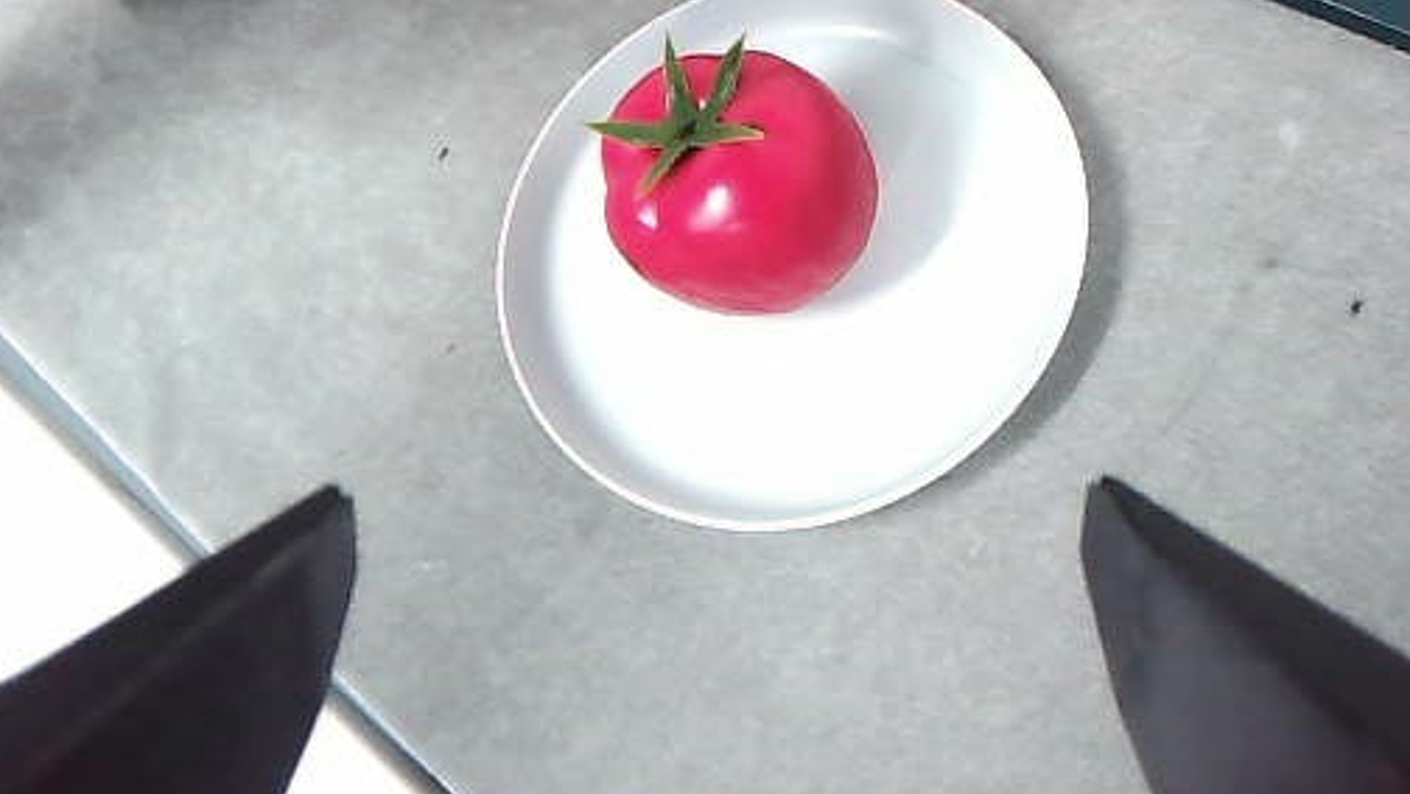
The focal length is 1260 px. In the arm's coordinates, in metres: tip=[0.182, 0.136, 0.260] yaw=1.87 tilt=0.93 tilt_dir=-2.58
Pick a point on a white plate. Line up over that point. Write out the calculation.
White plate: at (812, 417)
Going straight down, the gripper lands at: (1030, 780)
Error right in the image ≈ -0.050 m
Error up in the image ≈ 0.098 m
Image right, in the arm's axes = (cos(yaw), sin(yaw)) = (cos(1.87), sin(1.87)) = (-0.295, 0.956)
Image up, in the arm's axes = (-sin(yaw), cos(yaw)) = (-0.956, -0.295)
Move = error right × image right + error up × image up = -0.050 × (-0.295, 0.956) + 0.098 × (-0.956, -0.295) = (-0.079, -0.077) m
Target = tip + move = (0.182, 0.136) + (-0.079, -0.077) = (0.103, 0.059) m
Distance to move = √((-0.079)² + (-0.077)²) = 0.110 m
Lined up before the move (within 0.02 m)? 0.110 ≥ 0.02, so no
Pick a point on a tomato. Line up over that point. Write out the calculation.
Tomato: at (737, 160)
Going straight down, the gripper lands at: (1030, 780)
Error right in the image ≈ -0.051 m
Error up in the image ≈ 0.149 m
Image right, in the arm's axes = (cos(yaw), sin(yaw)) = (cos(1.87), sin(1.87)) = (-0.295, 0.956)
Image up, in the arm's axes = (-sin(yaw), cos(yaw)) = (-0.956, -0.295)
Move = error right × image right + error up × image up = -0.051 × (-0.295, 0.956) + 0.149 × (-0.956, -0.295) = (-0.127, -0.093) m
Target = tip + move = (0.182, 0.136) + (-0.127, -0.093) = (0.055, 0.043) m
Distance to move = √((-0.127)² + (-0.093)²) = 0.157 m
Lined up before the move (within 0.02 m)? 0.157 ≥ 0.02, so no
